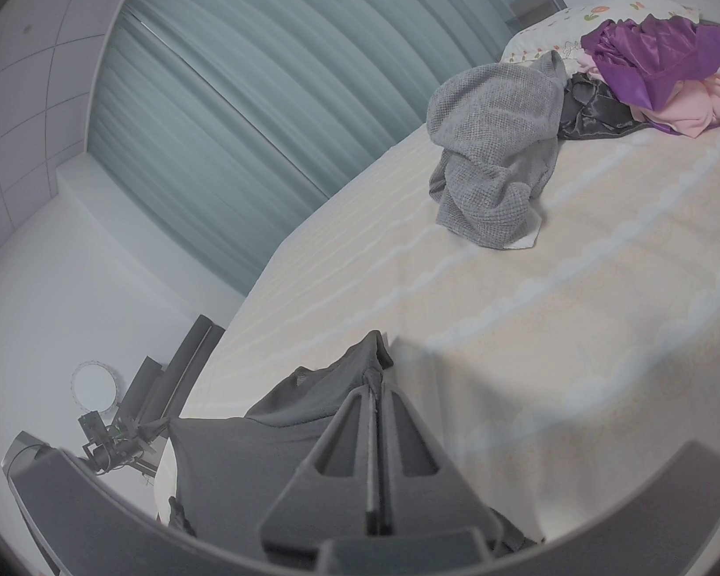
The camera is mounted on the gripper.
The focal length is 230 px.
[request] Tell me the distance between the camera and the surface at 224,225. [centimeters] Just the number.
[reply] 183
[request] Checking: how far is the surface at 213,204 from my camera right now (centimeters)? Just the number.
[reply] 169
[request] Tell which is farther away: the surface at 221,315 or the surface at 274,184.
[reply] surface at 221,315
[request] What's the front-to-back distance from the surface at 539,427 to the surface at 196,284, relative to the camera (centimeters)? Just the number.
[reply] 201
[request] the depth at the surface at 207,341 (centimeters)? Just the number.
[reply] 197
